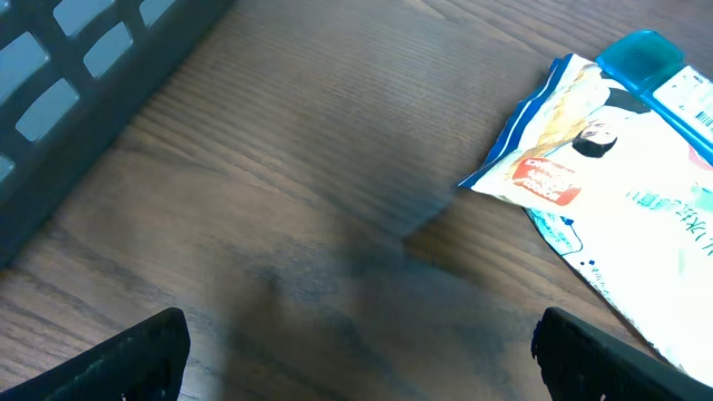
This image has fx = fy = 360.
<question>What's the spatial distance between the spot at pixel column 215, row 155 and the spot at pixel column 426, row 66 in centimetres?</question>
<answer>About 14.4 centimetres</answer>
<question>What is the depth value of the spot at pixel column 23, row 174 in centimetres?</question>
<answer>About 14.5 centimetres</answer>
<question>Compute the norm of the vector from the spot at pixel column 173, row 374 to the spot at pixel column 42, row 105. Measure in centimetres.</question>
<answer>About 12.4 centimetres</answer>
